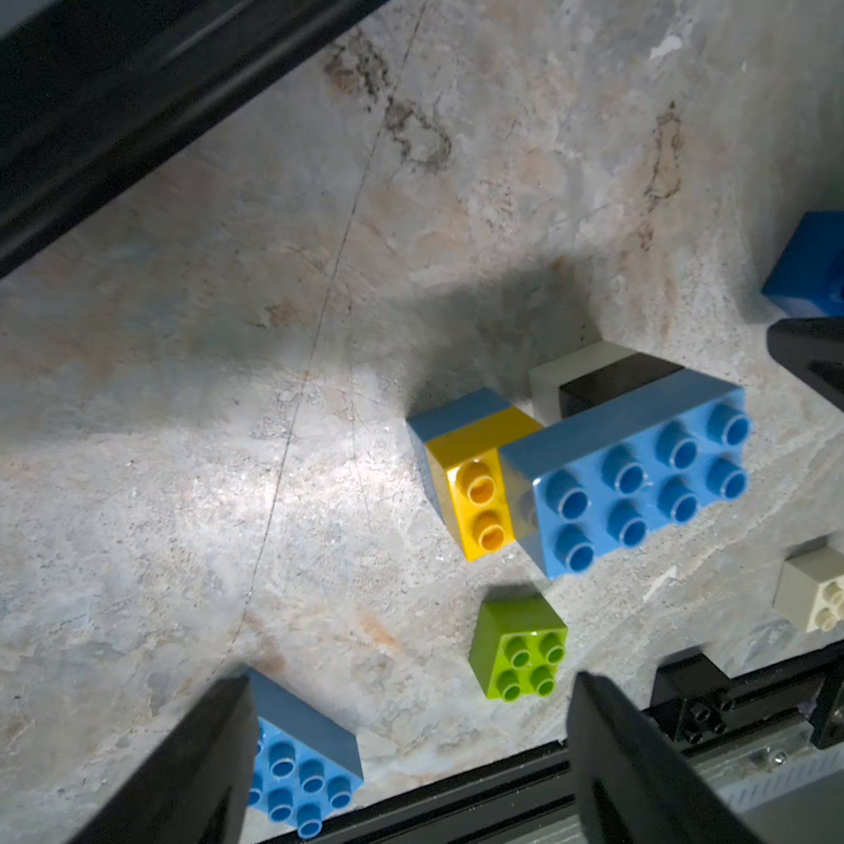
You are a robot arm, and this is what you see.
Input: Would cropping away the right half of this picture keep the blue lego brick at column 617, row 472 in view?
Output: no
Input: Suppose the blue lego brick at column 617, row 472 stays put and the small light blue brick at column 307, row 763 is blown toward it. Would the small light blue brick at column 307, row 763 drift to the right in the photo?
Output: yes
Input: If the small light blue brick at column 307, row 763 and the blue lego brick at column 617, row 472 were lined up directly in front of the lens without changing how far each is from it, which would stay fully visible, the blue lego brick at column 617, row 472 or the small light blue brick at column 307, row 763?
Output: the blue lego brick
